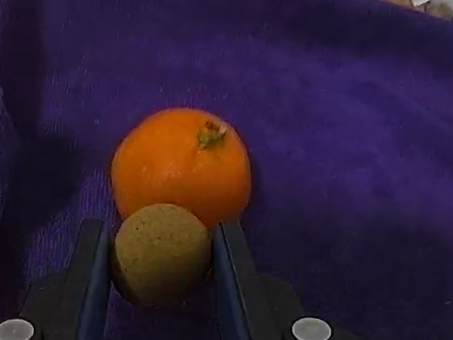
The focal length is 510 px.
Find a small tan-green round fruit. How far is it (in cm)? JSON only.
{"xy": [160, 252], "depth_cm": 10.8}
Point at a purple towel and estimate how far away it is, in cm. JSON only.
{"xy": [333, 95], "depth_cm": 23.1}
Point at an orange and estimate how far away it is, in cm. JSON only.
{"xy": [181, 165], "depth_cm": 13.9}
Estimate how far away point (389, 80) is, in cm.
24.8
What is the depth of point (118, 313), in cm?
13.7
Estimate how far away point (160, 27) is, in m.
0.23
